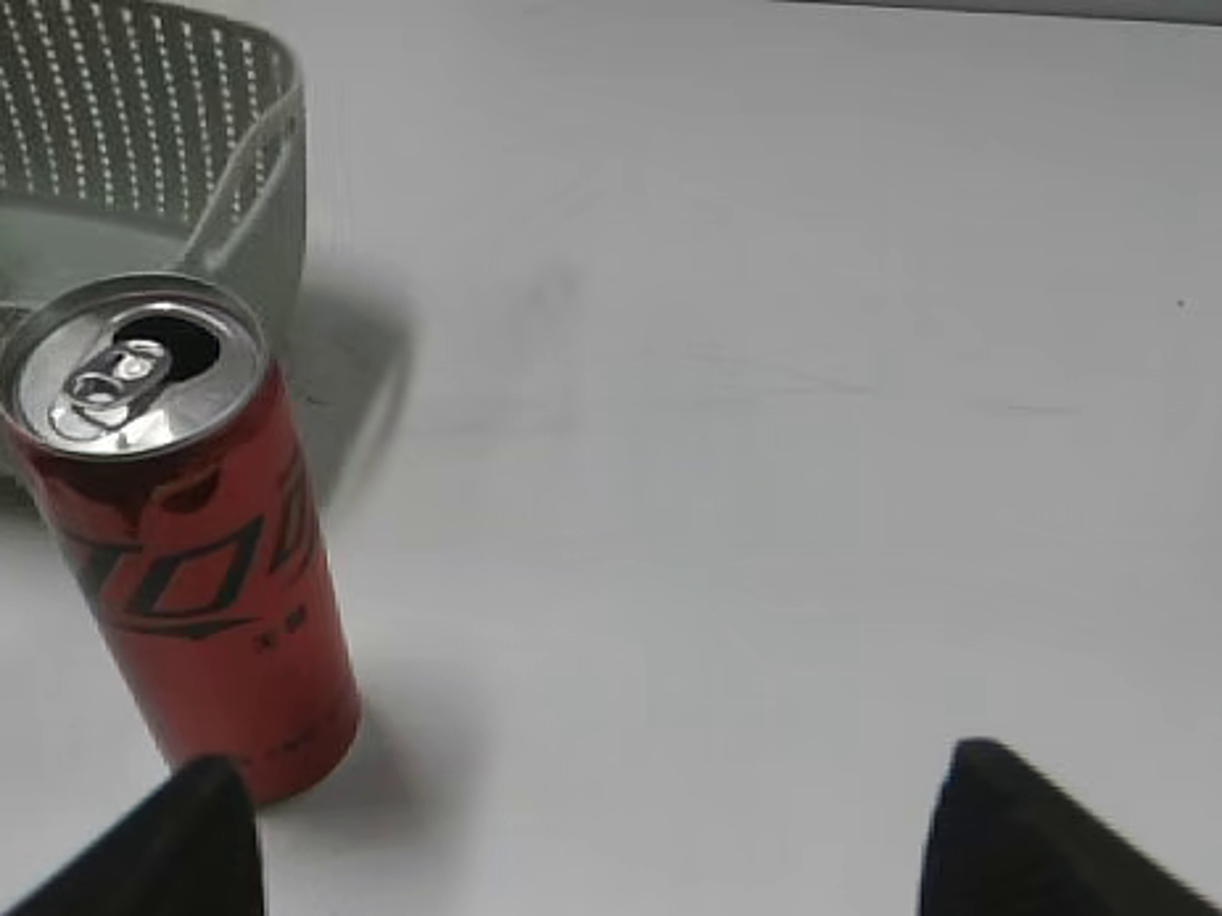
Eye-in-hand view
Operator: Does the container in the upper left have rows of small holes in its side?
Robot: Yes, the side of the container has many rows of small holes.
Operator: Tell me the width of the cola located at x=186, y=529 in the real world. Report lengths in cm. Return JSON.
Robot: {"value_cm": 5.3}
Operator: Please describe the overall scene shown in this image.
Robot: A red beverage can with black lettering stands opened on a pale, lightly marked surface, with a grey-green perforated basket partly visible behind it. The dark tips of a gripper appear at the lower left and lower right. Most of the surface to the right of the can is empty.
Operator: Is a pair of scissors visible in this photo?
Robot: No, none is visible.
